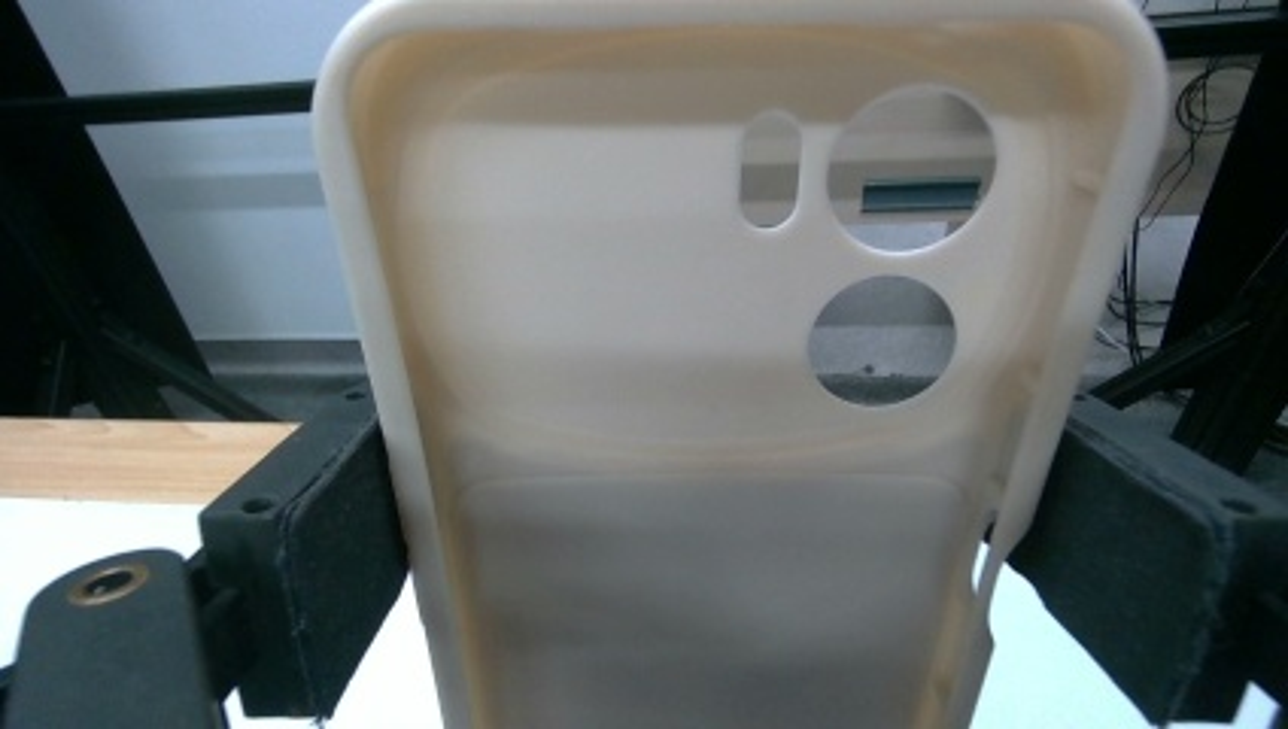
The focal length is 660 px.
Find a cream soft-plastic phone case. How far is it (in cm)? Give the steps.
Position in the image: (727, 378)
Opposite edges: (369, 364), (1079, 364)
Apparent size = 1079 - 369 = 710 px
Physical size ~ 7.6 cm
Distance = focal length * physical size / apparent size = 660 * 7.6 / 710 = 7.1 cm
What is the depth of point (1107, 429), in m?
0.077
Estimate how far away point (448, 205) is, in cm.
6.6
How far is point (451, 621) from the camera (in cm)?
8.2
